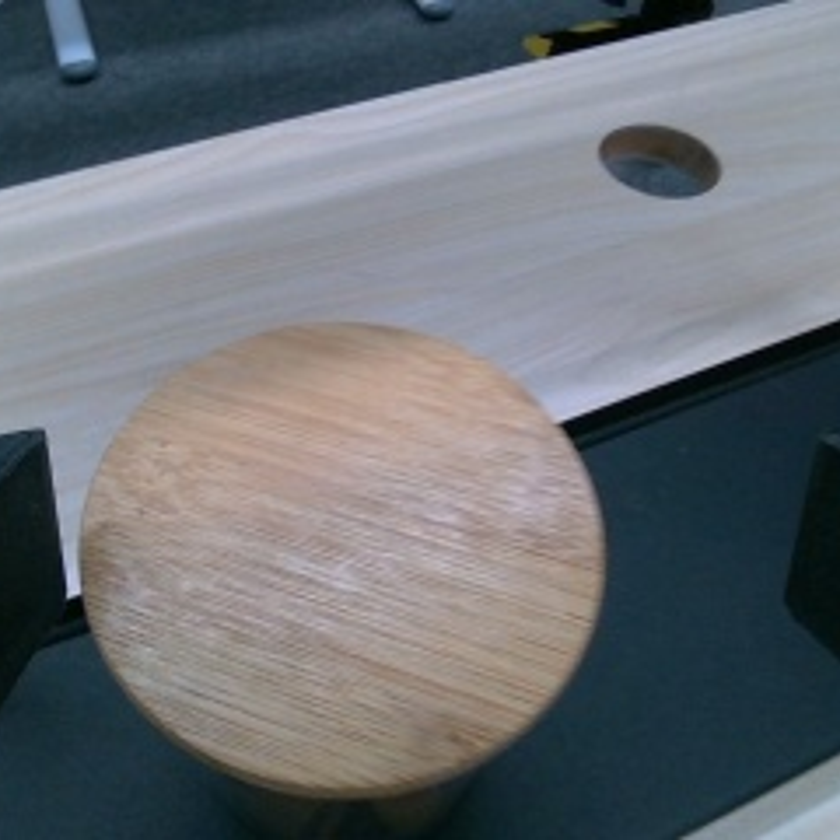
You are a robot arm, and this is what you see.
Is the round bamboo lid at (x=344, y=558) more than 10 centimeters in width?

no

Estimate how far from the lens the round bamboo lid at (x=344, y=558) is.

98 millimeters

